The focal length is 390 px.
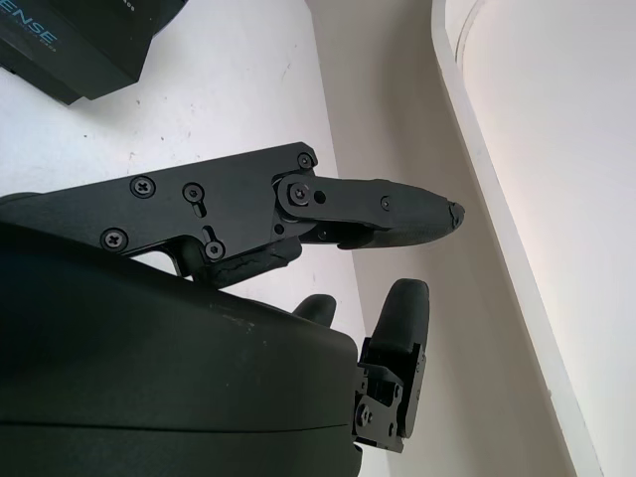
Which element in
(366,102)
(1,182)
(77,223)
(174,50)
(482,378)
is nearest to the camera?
(77,223)

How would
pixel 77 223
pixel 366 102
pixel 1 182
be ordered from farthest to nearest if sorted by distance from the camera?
pixel 366 102 > pixel 1 182 > pixel 77 223

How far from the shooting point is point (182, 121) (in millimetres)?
325

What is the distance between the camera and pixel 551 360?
0.474m

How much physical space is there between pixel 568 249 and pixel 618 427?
9.73 inches

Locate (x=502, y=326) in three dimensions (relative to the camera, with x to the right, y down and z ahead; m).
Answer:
(0.248, 0.123, 0.549)

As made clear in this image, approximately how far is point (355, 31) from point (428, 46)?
16.2cm

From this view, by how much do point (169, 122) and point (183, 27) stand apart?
118mm

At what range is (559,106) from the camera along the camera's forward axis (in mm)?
642

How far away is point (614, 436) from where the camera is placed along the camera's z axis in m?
0.517

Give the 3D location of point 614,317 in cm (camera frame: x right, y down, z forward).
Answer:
(40.8, 11.1, 54.7)

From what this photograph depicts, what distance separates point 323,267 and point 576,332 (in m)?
0.381

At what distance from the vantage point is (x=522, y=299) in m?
0.506

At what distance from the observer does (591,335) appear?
1.813ft

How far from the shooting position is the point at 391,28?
0.763 metres

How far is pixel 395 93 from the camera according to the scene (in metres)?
0.730

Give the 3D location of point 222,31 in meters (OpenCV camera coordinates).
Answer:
(-0.118, -0.235, 0.439)

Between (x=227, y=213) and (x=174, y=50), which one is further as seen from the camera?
(x=174, y=50)

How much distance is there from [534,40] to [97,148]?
0.743 m

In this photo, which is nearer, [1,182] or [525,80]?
[1,182]

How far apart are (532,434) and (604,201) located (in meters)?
0.357

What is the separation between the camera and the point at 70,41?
0.612ft

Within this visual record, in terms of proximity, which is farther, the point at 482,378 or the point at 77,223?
the point at 482,378
